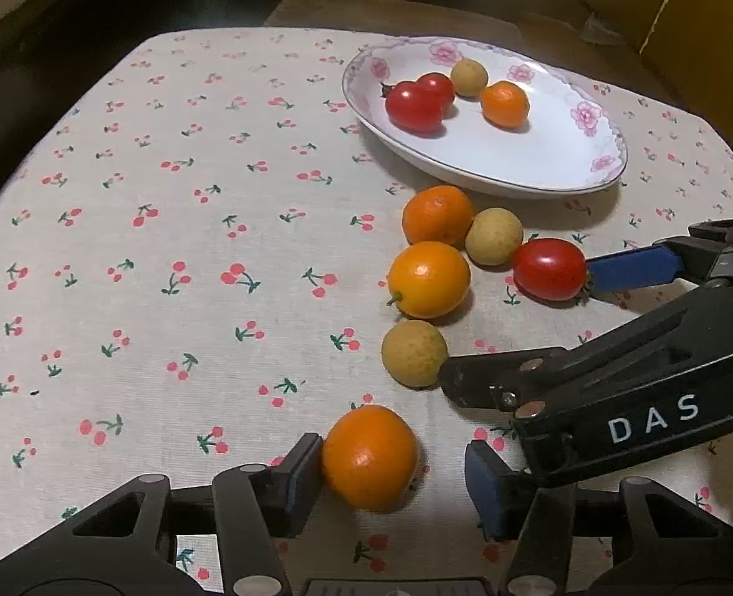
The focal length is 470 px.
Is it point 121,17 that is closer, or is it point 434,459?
point 434,459

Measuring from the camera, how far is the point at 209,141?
0.267 meters

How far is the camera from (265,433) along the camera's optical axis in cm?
17.1

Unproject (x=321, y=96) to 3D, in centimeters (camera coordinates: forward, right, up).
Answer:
(31.0, -3.3, 14.4)

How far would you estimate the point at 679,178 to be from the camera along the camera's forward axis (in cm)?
31.4

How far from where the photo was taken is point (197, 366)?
0.600ft

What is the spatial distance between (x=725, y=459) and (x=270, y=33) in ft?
1.509

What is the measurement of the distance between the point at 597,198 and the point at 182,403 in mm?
274

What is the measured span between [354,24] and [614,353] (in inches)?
17.44

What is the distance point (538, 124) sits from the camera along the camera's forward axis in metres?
0.309

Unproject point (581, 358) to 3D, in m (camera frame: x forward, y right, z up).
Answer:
(0.111, 0.055, -0.015)

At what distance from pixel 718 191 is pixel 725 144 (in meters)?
0.116

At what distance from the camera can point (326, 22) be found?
0.425 meters

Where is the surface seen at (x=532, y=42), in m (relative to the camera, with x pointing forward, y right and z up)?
(1.092, 0.439, 0.716)

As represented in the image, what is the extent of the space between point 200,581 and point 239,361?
8.9 centimetres

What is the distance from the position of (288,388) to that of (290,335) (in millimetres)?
24

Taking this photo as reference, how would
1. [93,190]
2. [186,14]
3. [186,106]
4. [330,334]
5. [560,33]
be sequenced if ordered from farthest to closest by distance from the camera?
[560,33] → [186,14] → [186,106] → [93,190] → [330,334]

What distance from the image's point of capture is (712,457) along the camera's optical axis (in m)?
0.179

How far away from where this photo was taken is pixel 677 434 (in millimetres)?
82

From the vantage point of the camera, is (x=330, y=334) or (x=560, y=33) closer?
(x=330, y=334)

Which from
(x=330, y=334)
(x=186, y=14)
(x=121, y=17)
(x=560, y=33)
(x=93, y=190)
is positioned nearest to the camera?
(x=330, y=334)

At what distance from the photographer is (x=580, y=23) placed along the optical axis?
3.912 feet

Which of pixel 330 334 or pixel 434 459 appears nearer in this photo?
pixel 434 459
